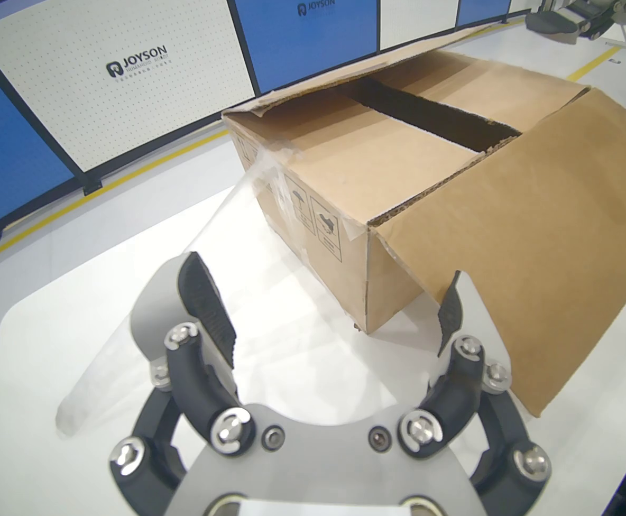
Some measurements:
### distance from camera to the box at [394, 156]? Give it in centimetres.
17.3 cm

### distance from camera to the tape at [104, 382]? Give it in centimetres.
28.4 cm

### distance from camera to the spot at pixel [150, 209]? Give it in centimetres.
164.7 cm

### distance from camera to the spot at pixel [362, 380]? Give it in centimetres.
24.3 cm

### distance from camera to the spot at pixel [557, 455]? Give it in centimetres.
17.3 cm

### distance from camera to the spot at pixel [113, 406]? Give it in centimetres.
26.6 cm

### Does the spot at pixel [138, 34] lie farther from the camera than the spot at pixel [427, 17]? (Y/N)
N

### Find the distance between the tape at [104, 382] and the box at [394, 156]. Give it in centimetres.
38.0 cm

